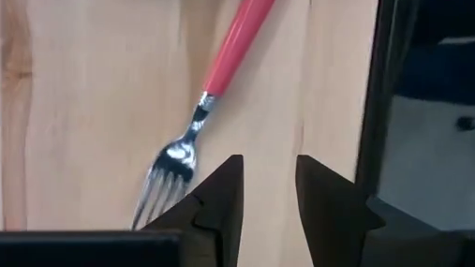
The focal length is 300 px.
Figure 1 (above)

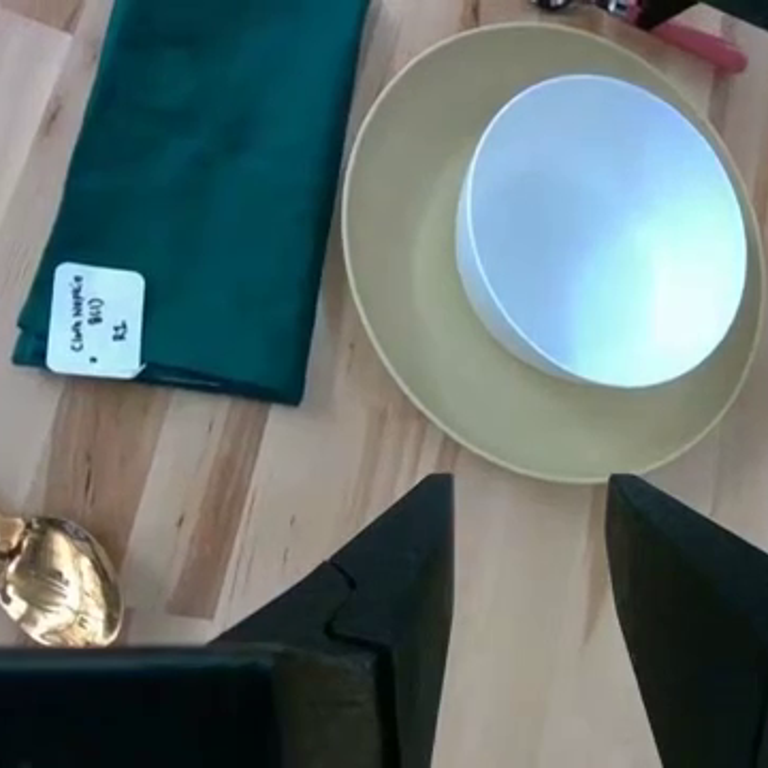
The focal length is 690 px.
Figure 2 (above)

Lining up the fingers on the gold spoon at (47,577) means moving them 7 in to the left and 4 in down.
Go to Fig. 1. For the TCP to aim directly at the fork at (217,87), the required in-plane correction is 1 in to the left and 0 in up.
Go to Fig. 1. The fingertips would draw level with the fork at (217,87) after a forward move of 3 in.
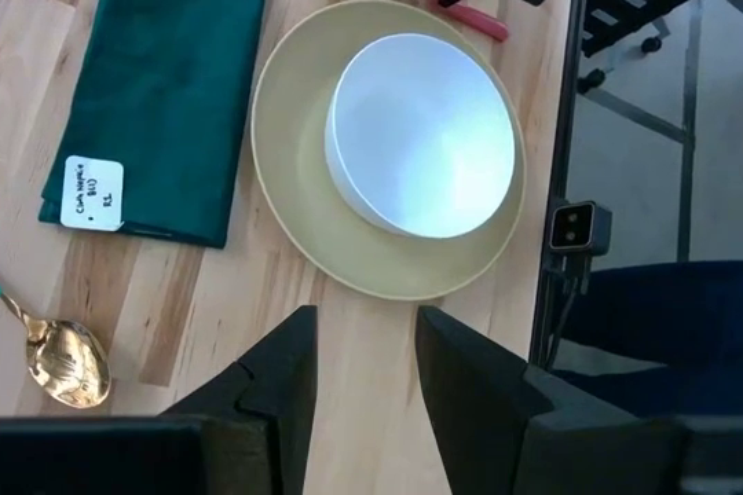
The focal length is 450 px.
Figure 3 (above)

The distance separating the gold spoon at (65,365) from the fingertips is 10 in.
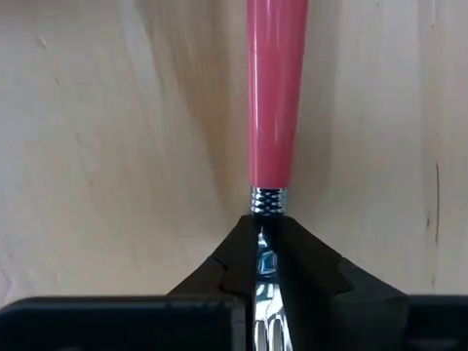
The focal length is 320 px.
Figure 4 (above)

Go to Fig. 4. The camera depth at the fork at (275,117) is 4 in.
